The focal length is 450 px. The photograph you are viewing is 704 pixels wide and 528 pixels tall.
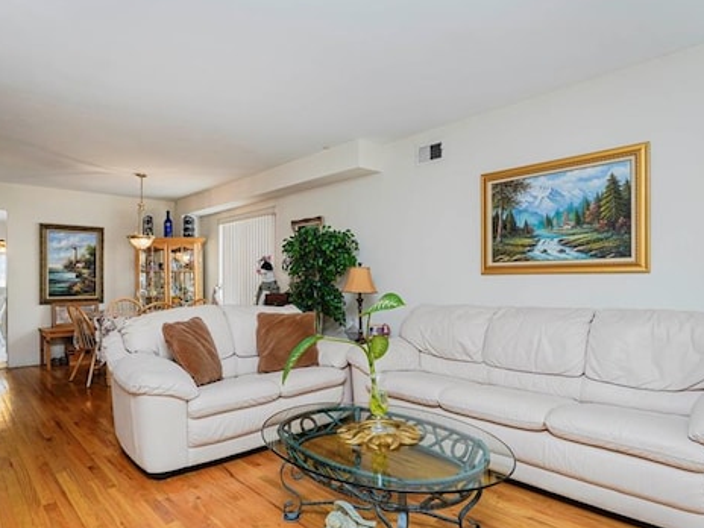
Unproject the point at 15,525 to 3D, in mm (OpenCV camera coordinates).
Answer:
(-1616, 1257, 2029)

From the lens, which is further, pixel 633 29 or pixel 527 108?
pixel 527 108

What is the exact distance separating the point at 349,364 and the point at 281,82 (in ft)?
7.04

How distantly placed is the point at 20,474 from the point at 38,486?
0.87 ft

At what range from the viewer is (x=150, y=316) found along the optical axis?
3353 millimetres

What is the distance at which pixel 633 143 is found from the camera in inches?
121

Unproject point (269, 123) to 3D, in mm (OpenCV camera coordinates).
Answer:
(-705, -1174, 3826)

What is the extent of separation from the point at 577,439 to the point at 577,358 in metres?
0.70

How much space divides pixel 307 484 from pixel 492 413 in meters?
1.14

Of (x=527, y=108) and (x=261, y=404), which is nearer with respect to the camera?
(x=261, y=404)

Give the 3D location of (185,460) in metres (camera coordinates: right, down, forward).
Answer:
(-1.01, 1.19, 2.65)

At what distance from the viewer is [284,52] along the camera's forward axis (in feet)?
8.74

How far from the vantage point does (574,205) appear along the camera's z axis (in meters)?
3.31

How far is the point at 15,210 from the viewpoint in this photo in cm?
586

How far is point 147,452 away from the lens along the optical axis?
2547 mm

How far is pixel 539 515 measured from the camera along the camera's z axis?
230 centimetres

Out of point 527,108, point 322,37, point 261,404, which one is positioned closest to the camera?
point 322,37

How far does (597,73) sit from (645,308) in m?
1.56

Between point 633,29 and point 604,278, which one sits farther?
point 604,278

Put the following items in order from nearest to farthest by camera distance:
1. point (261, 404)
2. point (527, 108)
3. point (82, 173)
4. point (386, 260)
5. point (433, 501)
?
point (433, 501) → point (261, 404) → point (527, 108) → point (386, 260) → point (82, 173)

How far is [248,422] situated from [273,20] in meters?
2.37

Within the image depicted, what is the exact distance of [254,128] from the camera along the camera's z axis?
3.92 m

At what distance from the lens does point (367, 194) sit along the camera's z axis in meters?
4.68
